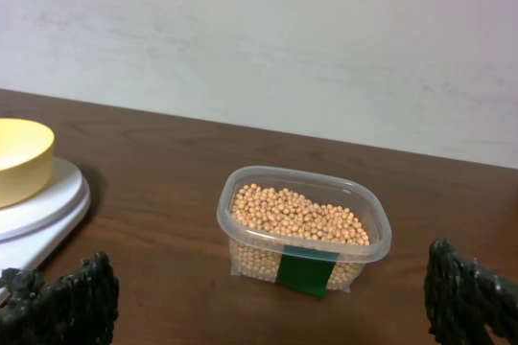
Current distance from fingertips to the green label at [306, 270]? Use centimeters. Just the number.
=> 19.0
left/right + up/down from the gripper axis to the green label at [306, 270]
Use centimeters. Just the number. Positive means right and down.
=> 3.7, 12.2
